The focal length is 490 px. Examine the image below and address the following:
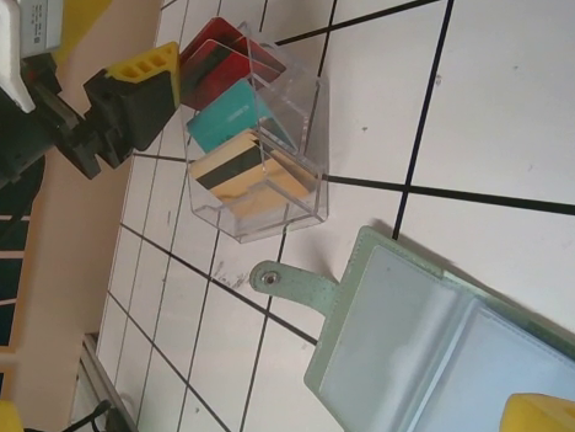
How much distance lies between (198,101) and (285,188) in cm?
8.3

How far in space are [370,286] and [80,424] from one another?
1.385 feet

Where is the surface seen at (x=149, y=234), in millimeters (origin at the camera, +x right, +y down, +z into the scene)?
(-166, 22, 571)

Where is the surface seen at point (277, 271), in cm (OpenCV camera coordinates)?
(-0.7, 3.3, 28.9)

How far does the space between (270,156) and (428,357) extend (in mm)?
145

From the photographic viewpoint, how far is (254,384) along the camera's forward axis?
34.0 centimetres

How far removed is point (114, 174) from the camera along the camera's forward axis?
2.387 ft

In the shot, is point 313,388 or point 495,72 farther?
point 313,388

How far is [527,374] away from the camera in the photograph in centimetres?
18.9

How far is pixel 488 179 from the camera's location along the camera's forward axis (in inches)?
8.70

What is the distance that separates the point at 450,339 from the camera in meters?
0.221

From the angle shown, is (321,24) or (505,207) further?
(321,24)

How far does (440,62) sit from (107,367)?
570 millimetres

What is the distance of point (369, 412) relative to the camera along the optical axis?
0.806 feet

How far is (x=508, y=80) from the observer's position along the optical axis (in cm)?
22.2

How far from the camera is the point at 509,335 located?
0.653ft

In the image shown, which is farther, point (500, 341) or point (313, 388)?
point (313, 388)

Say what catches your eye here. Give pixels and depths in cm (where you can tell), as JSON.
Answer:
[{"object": "credit cards", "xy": [231, 117], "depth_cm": 31.8}, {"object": "clear tray", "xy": [274, 208]}]
